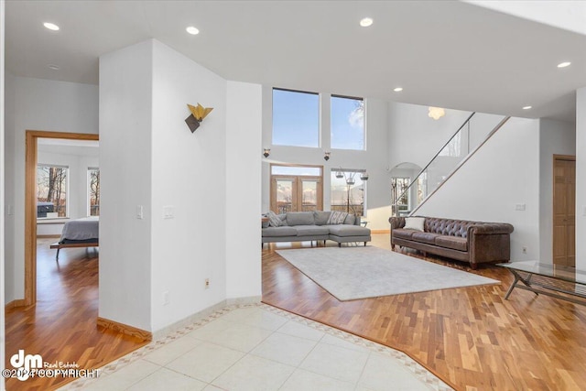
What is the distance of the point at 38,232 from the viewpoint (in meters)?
8.61

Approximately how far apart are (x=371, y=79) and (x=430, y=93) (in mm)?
1053

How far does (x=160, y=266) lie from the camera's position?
105 inches

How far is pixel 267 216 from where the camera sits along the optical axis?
759cm

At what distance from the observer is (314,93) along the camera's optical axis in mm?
10719

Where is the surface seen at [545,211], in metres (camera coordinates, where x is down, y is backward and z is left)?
(0.29, -5.21, -4.40)

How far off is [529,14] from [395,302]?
301 centimetres

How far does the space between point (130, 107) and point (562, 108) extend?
19.4 feet

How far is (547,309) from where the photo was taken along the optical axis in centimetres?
338

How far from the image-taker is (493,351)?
244 cm

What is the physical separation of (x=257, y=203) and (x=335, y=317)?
153cm

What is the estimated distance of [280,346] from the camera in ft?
8.23

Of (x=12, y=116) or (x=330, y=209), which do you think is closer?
(x=12, y=116)

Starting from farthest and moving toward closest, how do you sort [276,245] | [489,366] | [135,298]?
[276,245] → [135,298] → [489,366]

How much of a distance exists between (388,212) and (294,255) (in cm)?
586

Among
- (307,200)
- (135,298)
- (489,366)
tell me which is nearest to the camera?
(489,366)

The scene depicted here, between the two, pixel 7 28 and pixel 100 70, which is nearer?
pixel 7 28

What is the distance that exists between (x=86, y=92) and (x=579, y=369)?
5.41 m

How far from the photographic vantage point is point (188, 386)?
1.97 meters

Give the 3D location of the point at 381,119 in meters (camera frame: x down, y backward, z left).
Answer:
(-2.86, -11.23, -3.32)

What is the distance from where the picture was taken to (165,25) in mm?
2355

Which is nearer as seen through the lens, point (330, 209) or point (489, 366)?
point (489, 366)

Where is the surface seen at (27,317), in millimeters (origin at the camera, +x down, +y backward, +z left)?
(1251, -3068, 2723)
